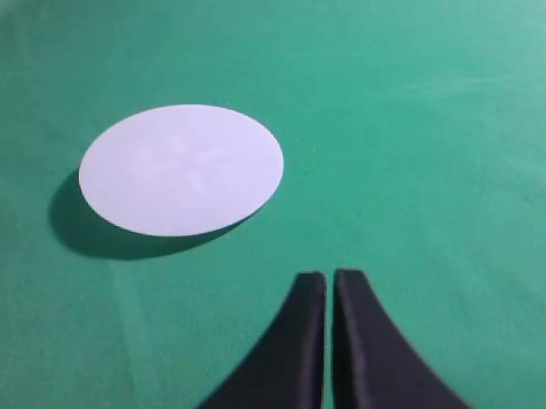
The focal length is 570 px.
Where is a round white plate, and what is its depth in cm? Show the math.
Position in the image: (177, 169)
Edge pixels: (79, 170), (282, 170)
Span in the image = 282 - 79 = 203 px
Real span ≈ 11.7 cm
Distance = focal length * real span / span in the image = 570 * 11.7 / 203 = 32.9 cm
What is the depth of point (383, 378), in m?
0.078
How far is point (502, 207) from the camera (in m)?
0.307
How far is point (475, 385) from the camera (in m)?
0.232
